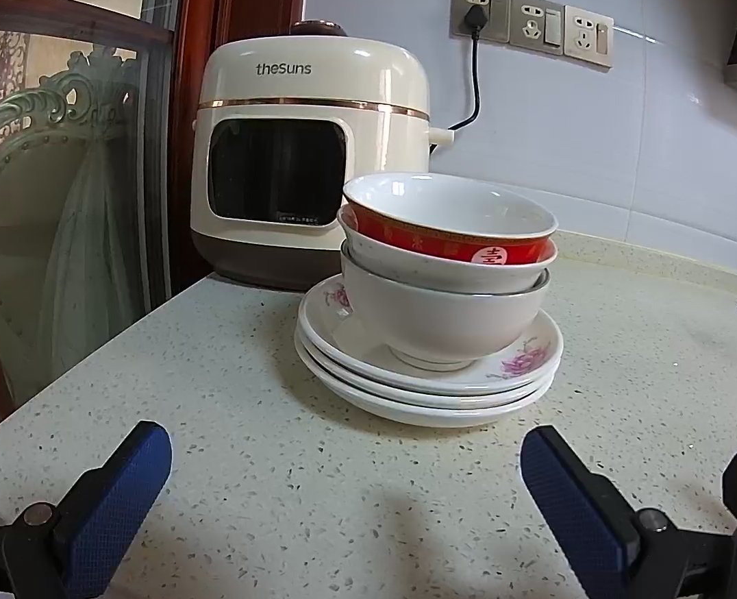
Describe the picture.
A robot gripper faces a speckled countertop with stacked bowls on plates and a cream kitchen appliance behind them, near a tiled wall with outlets.
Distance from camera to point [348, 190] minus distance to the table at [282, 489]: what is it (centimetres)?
~4.1 cm
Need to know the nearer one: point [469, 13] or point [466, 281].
point [466, 281]
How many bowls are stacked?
There are three stacked bowls.
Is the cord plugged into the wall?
Yes, it's plugged in.
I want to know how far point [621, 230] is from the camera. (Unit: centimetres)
~59.4 cm
